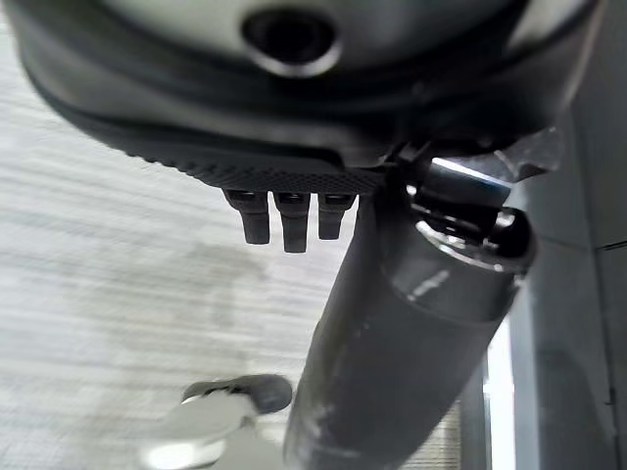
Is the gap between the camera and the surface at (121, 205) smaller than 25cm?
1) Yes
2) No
2
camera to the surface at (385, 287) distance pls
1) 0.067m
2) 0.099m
1
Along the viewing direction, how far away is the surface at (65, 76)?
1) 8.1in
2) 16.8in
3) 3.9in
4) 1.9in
4
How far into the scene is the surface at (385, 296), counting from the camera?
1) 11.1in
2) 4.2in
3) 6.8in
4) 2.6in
4
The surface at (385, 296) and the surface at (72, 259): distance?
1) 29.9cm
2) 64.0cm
2
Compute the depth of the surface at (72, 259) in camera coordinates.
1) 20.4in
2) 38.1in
1
